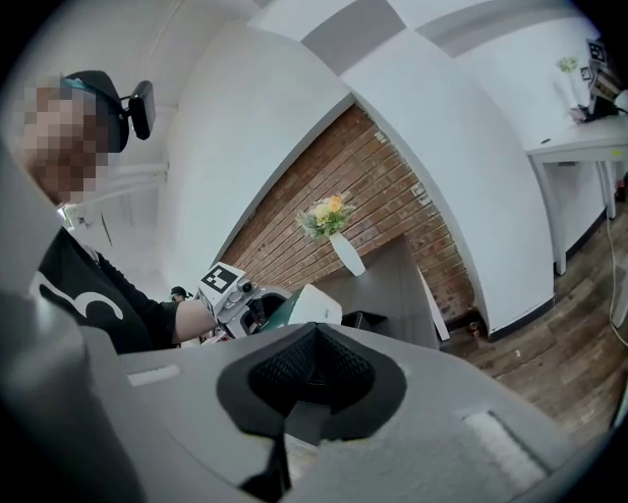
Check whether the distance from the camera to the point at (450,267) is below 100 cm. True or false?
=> True
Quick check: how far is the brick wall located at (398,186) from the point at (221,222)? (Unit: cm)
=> 122.1 cm
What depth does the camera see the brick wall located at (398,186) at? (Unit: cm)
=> 64.0 cm
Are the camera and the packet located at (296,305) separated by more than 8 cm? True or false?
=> True
